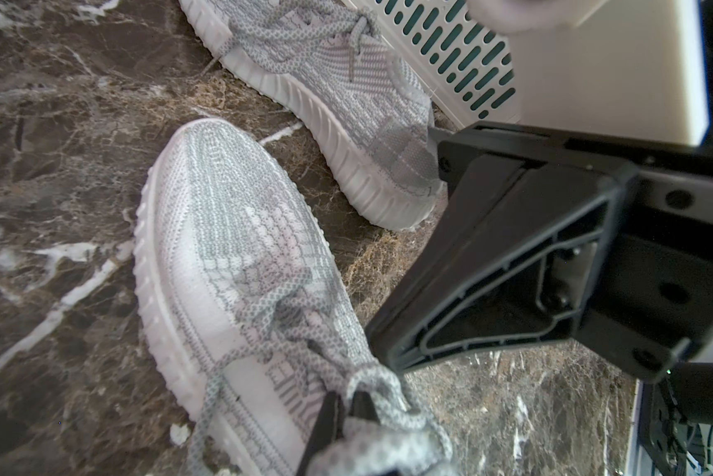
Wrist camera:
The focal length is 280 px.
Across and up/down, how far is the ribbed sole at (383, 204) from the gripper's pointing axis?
The alignment correction needed for the ribbed sole at (383, 204) in gripper coordinates is 0.024 m to the right and 0.028 m up.
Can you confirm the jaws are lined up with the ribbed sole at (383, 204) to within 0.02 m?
no
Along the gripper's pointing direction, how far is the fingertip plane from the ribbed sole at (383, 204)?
The remaining forward travel before the fingers are even with the ribbed sole at (383, 204) is 0.116 m.
